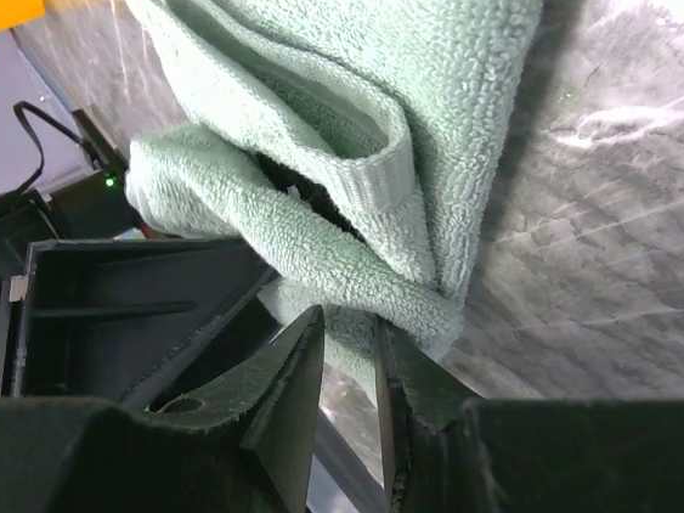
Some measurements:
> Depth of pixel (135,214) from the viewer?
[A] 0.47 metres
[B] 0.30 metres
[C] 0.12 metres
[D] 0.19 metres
A
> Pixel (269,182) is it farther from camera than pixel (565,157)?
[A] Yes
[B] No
A
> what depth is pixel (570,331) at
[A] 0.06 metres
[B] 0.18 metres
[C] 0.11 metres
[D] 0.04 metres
C
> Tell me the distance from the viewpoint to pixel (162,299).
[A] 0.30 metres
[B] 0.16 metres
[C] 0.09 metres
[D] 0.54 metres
B
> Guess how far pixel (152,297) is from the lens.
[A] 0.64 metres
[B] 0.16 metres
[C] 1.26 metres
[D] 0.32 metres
B
